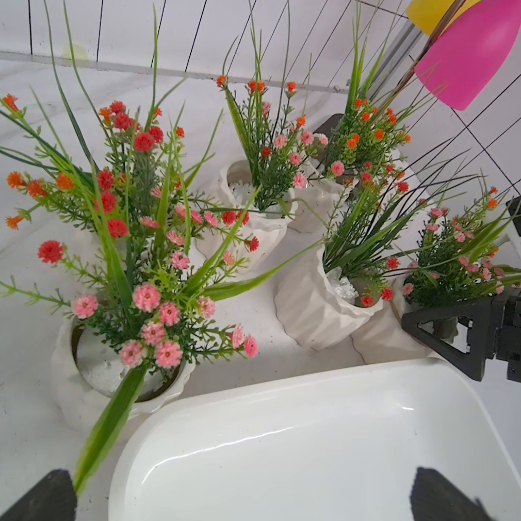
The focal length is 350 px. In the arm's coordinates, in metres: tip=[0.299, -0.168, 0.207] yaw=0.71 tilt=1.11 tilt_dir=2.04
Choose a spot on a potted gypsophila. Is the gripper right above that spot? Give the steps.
Potted gypsophila: pixel (144, 305)
Spot straight below the gripper: (129, 510)
Error right in the picture ≈ -0.027 m, after correcting for the viewing angle (in raw pixels, the point is right of the landing spot)
Error up in the picture ≈ 0.060 m
Picture right, in the arm's axes = (cos(yaw), sin(yaw)) = (cos(0.71), sin(0.71)) = (0.758, 0.652)
Picture up, in the arm's axes = (-sin(yaw), cos(yaw)) = (-0.652, 0.758)
Move = error right × picture right + error up × picture up = -0.027 × (0.758, 0.652) + 0.060 × (-0.652, 0.758) = (-0.060, 0.028) m
Goal = tip + move = (0.299, -0.168) + (-0.060, 0.028) = (0.239, -0.140) m
Distance to move = √((-0.060)² + 0.028²) = 0.066 m
Lined up (within 0.02 m)? 0.066 ≥ 0.02, so no
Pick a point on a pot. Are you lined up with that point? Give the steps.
Pot: pixel (316, 315)
Spot straight below the gripper: (129, 510)
Error right in the picture ≈ 0.151 m
Error up in the picture ≈ 0.153 m
Picture right, in the arm's axes = (cos(yaw), sin(yaw)) = (cos(0.71), sin(0.71)) = (0.758, 0.652)
Picture up, in the arm's axes = (-sin(yaw), cos(yaw)) = (-0.652, 0.758)
Move = error right × picture right + error up × picture up = 0.151 × (0.758, 0.652) + 0.153 × (-0.652, 0.758) = (0.015, 0.214) m
Goal = tip + move = (0.299, -0.168) + (0.015, 0.214) = (0.314, 0.046) m
Distance to move = √(0.015² + 0.214²) = 0.215 m
Lined up (within 0.02 m)? 0.215 ≥ 0.02, so no
